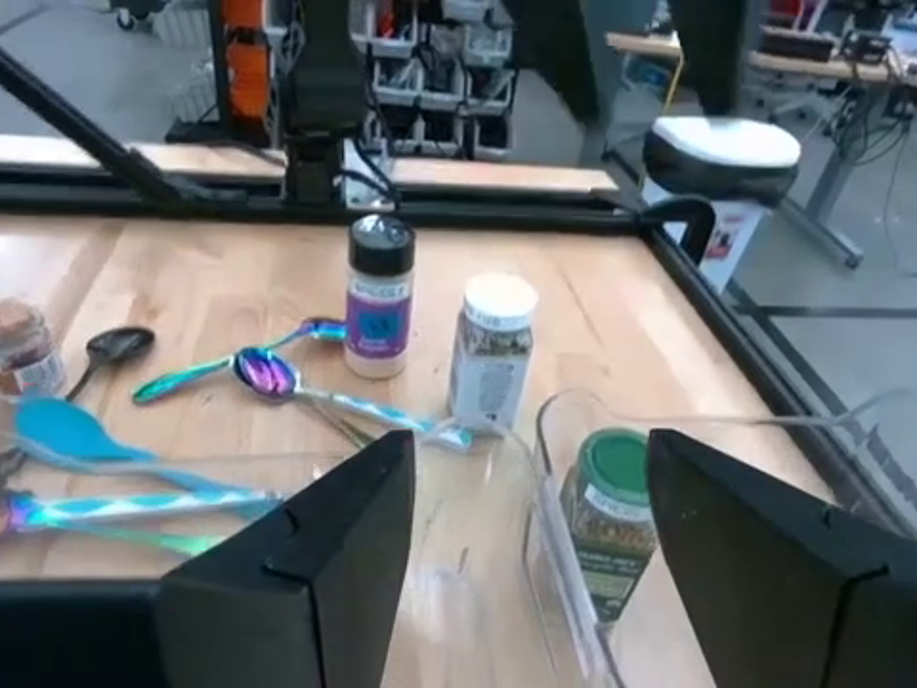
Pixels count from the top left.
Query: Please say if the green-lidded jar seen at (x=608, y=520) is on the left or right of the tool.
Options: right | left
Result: right
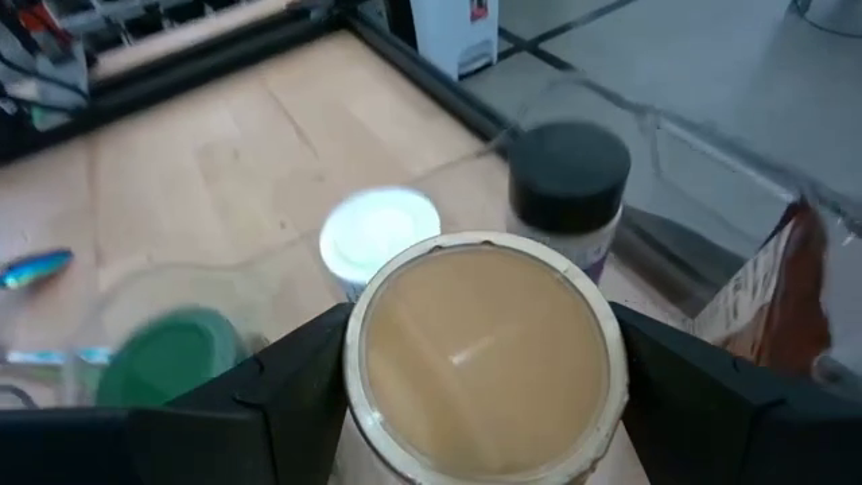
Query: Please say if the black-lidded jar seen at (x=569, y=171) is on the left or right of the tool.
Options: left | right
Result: right
